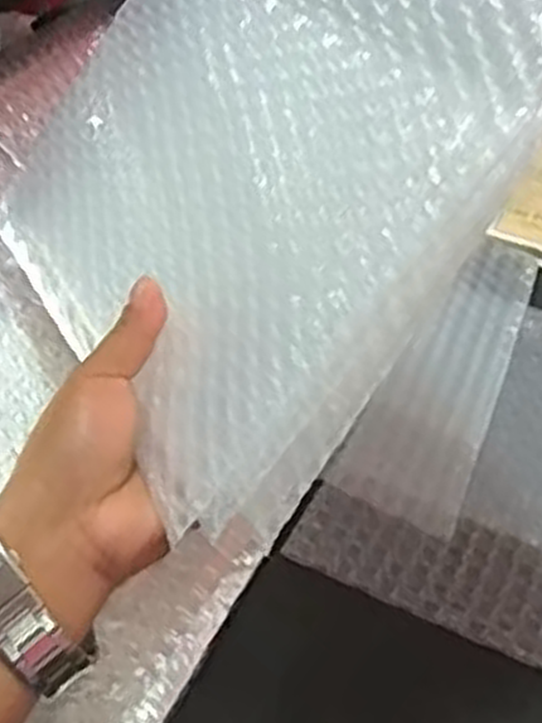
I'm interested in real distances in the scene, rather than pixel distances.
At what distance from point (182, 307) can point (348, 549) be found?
0.578ft

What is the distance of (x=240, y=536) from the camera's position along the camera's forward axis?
486 millimetres

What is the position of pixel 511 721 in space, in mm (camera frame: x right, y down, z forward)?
(101, 152, 426)

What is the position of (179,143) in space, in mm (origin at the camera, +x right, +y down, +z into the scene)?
(-41, -98, 420)

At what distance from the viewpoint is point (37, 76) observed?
23.98 inches

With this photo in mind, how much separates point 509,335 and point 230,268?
26.8cm

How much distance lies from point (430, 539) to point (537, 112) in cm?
25.6

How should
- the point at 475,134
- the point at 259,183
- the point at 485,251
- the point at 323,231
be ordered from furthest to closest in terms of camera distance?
the point at 485,251 → the point at 259,183 → the point at 323,231 → the point at 475,134

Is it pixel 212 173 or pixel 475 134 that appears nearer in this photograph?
pixel 475 134

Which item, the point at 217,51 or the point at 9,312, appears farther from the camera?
the point at 9,312

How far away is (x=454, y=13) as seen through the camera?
0.329 metres

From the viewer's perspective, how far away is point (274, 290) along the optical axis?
0.342 m

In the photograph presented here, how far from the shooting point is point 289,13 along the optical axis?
388mm

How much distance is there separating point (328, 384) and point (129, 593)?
178 mm

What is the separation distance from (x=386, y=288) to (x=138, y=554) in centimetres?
13.0

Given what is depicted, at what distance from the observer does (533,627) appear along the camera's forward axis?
46.2cm

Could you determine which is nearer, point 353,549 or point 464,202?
point 464,202

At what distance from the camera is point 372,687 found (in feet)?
1.439

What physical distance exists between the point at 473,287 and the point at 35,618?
37.1 centimetres

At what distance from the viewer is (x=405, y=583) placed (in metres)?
0.480

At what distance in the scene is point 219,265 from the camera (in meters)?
0.375

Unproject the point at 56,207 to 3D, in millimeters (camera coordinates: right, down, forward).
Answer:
(-107, -76, 463)

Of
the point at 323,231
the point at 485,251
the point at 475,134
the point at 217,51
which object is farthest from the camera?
the point at 485,251
